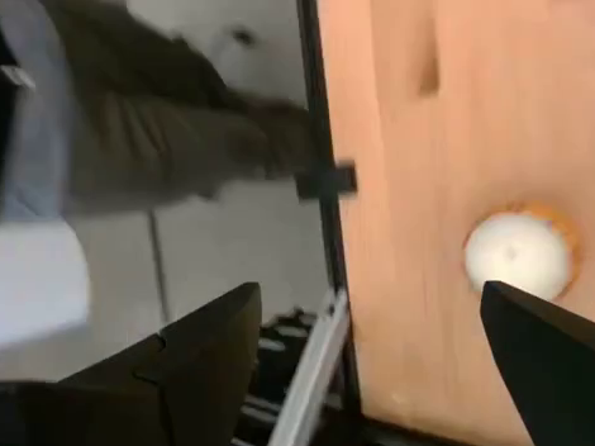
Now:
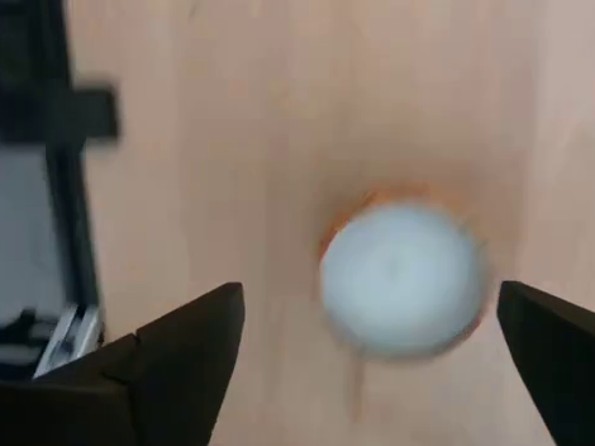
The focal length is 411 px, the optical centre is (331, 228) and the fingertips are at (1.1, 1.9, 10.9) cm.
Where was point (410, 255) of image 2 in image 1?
[519, 247]
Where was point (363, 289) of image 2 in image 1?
[490, 269]
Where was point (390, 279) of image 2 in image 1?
[506, 262]
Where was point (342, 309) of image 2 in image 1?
[478, 282]
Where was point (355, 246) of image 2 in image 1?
[483, 242]
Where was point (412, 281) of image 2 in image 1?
[523, 263]
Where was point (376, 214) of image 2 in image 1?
[496, 221]
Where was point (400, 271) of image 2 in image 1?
[513, 257]
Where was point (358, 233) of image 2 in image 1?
[485, 233]
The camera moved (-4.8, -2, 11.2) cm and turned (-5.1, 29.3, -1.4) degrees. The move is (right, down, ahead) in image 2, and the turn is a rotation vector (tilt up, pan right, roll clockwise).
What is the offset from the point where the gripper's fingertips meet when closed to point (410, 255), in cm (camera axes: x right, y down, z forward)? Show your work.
Match in image 1: (519, 247)
Lens distortion: small
With the camera's turn undone = (519, 247) rotated by (5.1, -29.3, 1.4) degrees = (297, 211)
Parallax in x = 297 - 410 = -113 px
Pixels from centre = 297 - 331 = -34 px
Depth = (focal length · move right - pixels from centre · move ahead) / parallax = (411 · (-4.8) - (-34) · 11.2) / (-113) = (-1972.8 - (-380.8)) / (-113) = -1592 / (-113) = 14.1 cm
Right of the camera = (x - centre x) · depth / focal length = (410 - 331) · 14.1 / 411 = 2.7 cm
Down from the camera = (y - centre y) · depth / focal length = (255 - 228) · 14.1 / 411 = 0.9 cm
Offset = (right, down, depth) - fingertips = (2.7, 0.9, 14.1) - (1.1, 1.9, 10.9) = (1.6, -1.0, 3.2) cm
If I closed now, would that point be between the fingertips? no
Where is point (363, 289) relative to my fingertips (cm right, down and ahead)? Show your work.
Match in image 1: (490, 269)
Lens distortion: small
With the camera's turn undone = (490, 269) rotated by (5.1, -29.3, 1.4) degrees = (271, 231)
Parallax in x = 271 - 363 = -92 px
Pixels from centre = 271 - 331 = -60 px
Depth = (focal length · move right - pixels from centre · move ahead) / parallax = (411 · (-4.8) - (-60) · 11.2) / (-92) = (-1972.8 - (-672)) / (-92) = -1300.8 / (-92) = 14.1 cm
Right of the camera = (x - centre x) · depth / focal length = (363 - 331) · 14.1 / 411 = 1.1 cm
Down from the camera = (y - centre y) · depth / focal length = (289 - 228) · 14.1 / 411 = 2.1 cm
Offset = (right, down, depth) - fingertips = (1.1, 2.1, 14.1) - (1.1, 1.9, 10.9) = (0.0, 0.2, 3.2) cm
If I closed now, would that point be between the fingertips? no
